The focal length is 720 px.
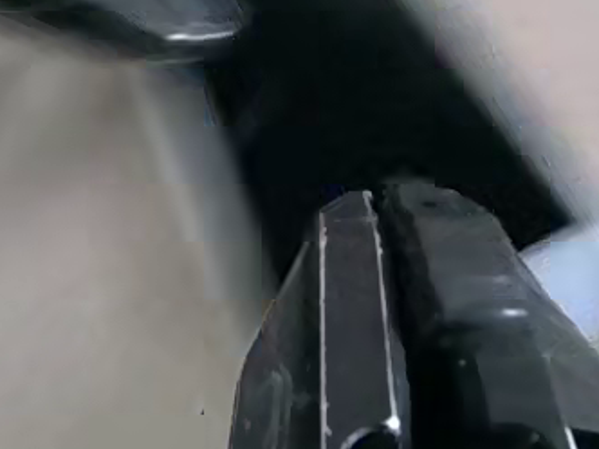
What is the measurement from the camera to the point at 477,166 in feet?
0.369

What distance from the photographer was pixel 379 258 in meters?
0.073

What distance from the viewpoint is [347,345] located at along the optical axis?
2.47 inches

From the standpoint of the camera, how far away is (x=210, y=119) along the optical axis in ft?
0.432

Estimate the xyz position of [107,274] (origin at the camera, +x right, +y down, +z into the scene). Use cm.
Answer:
(-3.3, 0.9, 12.5)

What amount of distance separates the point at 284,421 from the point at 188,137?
0.081 m

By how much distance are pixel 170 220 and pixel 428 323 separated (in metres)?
0.071

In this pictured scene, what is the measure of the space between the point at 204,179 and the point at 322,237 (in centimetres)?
5.5

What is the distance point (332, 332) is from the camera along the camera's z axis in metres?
0.064

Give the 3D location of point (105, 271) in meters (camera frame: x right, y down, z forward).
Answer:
(-0.034, 0.008, 0.126)

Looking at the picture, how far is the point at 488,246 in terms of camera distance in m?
0.072

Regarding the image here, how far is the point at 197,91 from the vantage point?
0.135 m

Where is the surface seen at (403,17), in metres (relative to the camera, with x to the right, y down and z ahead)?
(0.019, -0.038, 0.128)

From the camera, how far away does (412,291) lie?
2.72 inches

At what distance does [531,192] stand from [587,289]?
0.056 ft

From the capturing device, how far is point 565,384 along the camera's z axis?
6.1cm
